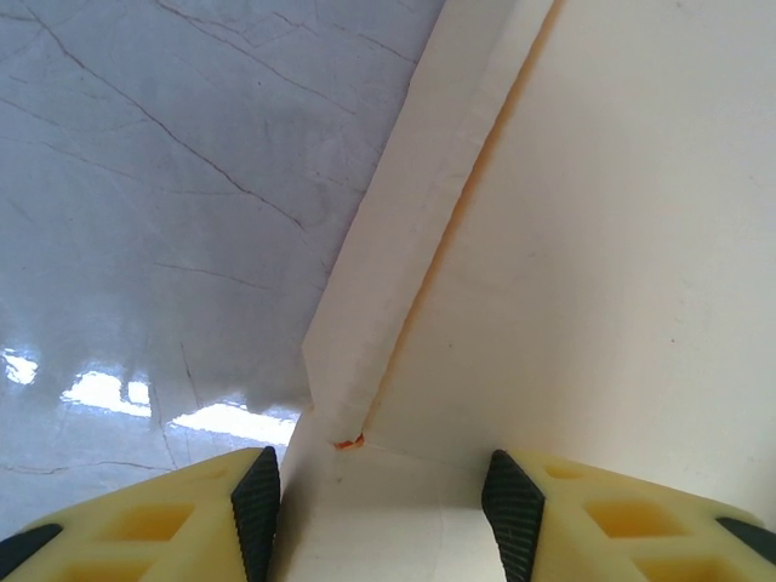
the box located at (605, 243) fingertip range (m) ... 0.061
